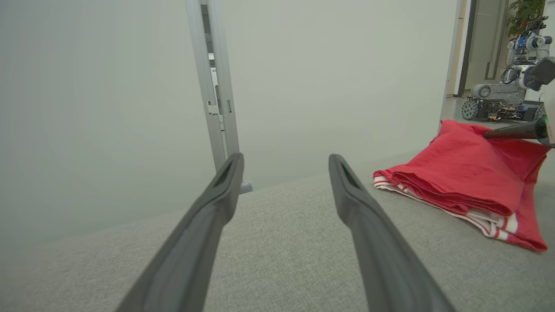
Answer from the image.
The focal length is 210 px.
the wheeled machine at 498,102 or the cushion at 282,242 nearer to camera The wheeled machine at 498,102 and the cushion at 282,242 differ in depth, and the closer of them is the cushion.
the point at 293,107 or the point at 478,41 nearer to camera The point at 293,107 and the point at 478,41 differ in depth, and the closer of them is the point at 293,107.
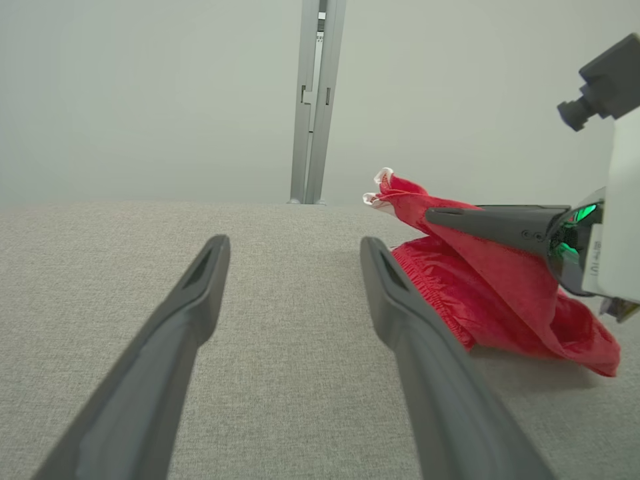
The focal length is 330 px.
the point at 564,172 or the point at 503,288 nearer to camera The point at 564,172 and the point at 503,288 differ in depth, and the closer of them is the point at 503,288.
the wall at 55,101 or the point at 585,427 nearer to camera The wall at 55,101 and the point at 585,427 differ in depth, and the closer of them is the point at 585,427.
